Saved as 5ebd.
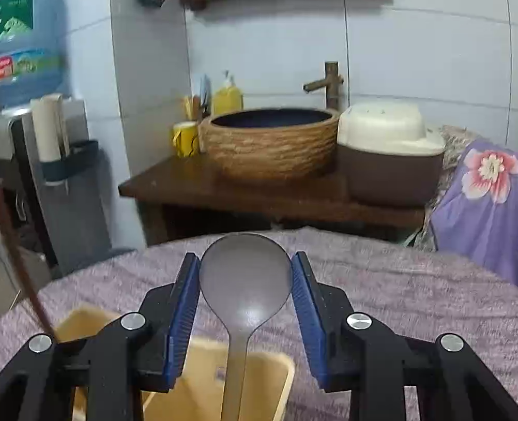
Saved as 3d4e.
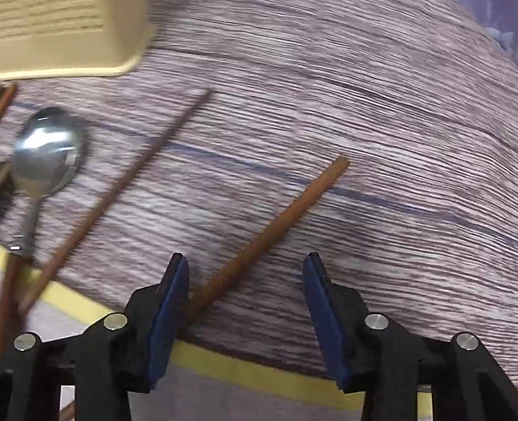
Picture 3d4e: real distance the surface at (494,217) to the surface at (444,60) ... 146 mm
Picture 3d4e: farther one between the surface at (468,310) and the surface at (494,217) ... the surface at (494,217)
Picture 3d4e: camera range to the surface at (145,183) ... 144 mm
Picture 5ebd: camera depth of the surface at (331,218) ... 656 mm
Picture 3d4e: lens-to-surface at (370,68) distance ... 194 mm
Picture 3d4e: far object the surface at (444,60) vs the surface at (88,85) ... the surface at (444,60)
